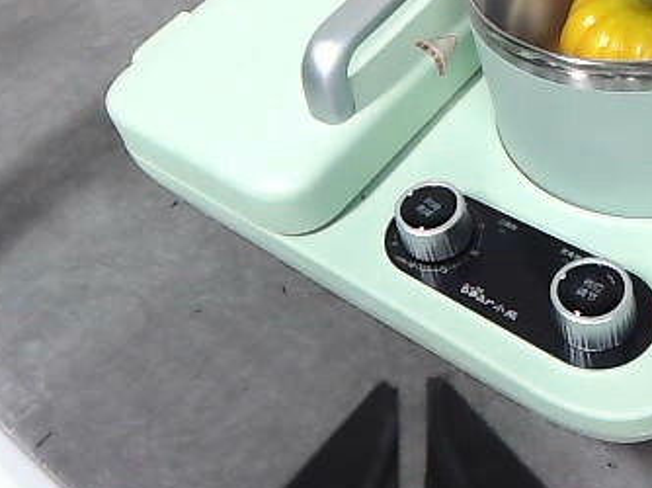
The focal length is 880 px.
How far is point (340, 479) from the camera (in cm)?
9.2
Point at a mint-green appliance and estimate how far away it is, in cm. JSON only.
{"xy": [608, 319], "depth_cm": 34.3}
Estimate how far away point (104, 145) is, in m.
0.599
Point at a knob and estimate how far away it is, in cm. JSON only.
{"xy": [434, 217], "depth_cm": 39.3}
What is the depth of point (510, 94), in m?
0.383
